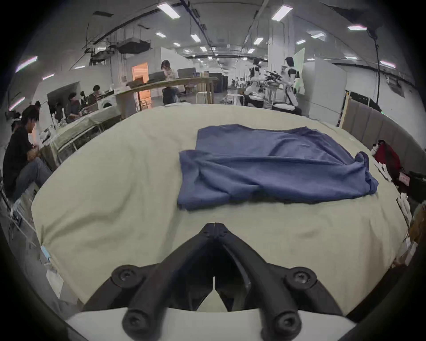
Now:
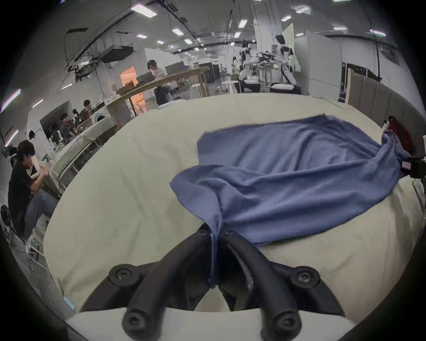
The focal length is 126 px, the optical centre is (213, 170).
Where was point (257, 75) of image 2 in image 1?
[262, 93]
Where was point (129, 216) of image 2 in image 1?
[130, 176]
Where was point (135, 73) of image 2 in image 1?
[146, 69]
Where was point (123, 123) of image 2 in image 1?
[128, 114]
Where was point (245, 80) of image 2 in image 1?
[250, 95]
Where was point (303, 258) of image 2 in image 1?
[271, 221]
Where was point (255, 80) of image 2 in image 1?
[259, 96]
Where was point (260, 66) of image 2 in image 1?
[266, 84]
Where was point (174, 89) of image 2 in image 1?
[181, 92]
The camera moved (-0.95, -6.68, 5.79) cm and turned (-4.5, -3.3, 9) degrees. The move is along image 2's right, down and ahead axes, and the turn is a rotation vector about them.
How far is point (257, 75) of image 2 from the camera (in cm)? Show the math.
In image 1: (262, 93)
Lens distortion: too large to triangulate
Depth by eye ≈ 281.9 cm
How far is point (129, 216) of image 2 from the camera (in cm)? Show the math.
In image 1: (130, 176)
Lens distortion: too large to triangulate
Depth by eye ≈ 19.7 cm
